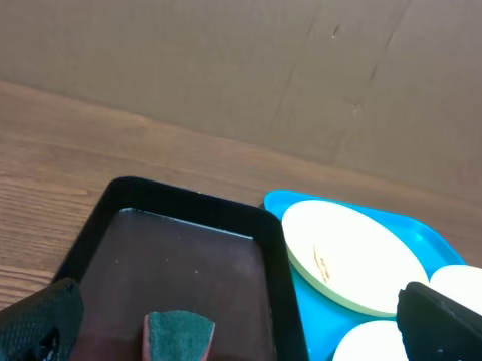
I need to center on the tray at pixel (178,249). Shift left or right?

left

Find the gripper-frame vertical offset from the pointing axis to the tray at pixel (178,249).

down: 137 mm

